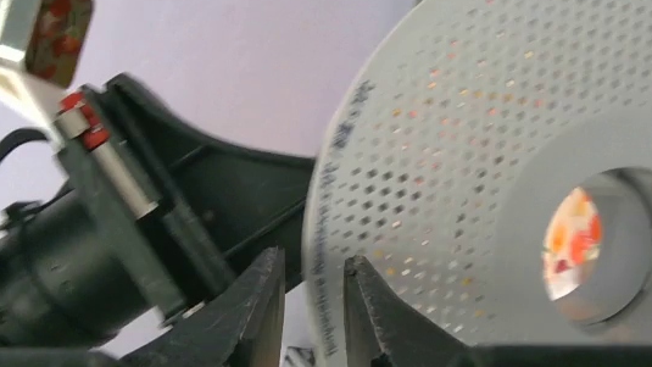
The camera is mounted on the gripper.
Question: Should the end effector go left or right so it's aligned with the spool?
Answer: Right

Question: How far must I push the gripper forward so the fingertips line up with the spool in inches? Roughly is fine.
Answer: 2 inches

